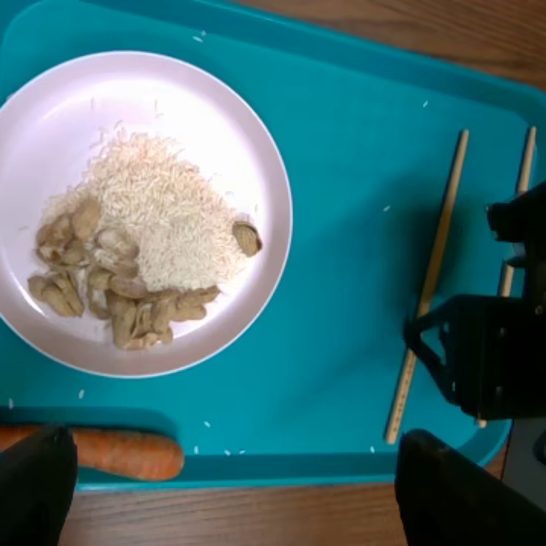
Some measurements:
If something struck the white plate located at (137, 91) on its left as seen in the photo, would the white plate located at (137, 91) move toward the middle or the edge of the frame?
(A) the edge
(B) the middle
(B)
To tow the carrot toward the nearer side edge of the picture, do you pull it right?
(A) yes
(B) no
(B)
